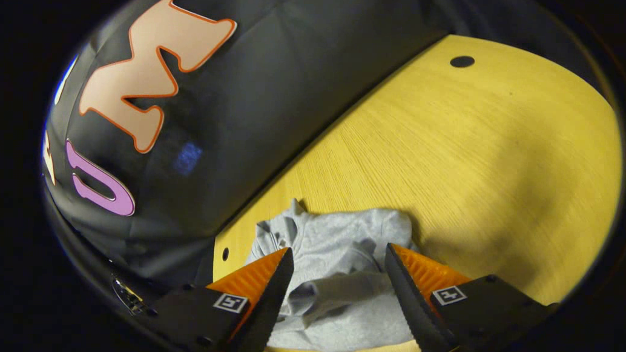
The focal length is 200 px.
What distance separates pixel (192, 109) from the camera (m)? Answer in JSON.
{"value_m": 0.310}
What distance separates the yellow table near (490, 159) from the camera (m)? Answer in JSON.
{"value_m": 0.160}
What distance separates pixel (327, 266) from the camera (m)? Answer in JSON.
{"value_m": 0.249}
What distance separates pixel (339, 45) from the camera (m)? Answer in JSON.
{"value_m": 0.274}
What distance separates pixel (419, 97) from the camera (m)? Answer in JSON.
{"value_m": 0.290}
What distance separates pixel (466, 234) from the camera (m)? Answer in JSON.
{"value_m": 0.151}
